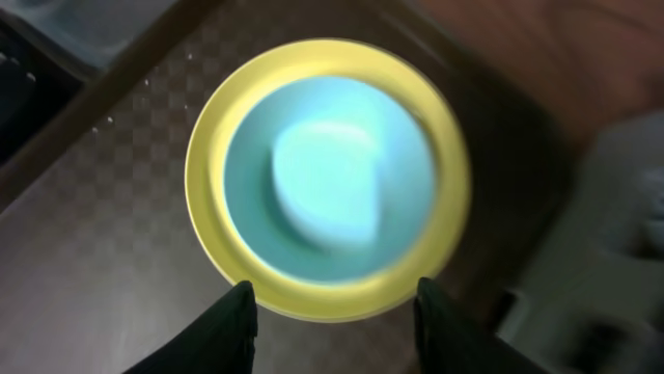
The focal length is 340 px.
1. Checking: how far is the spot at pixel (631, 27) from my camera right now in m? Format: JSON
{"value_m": 0.279}
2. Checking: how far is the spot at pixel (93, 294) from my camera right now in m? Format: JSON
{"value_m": 0.219}
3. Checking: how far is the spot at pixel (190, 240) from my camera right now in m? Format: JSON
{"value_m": 0.228}
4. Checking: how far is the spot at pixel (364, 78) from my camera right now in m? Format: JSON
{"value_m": 0.244}
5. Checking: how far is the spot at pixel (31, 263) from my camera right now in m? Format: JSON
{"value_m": 0.219}
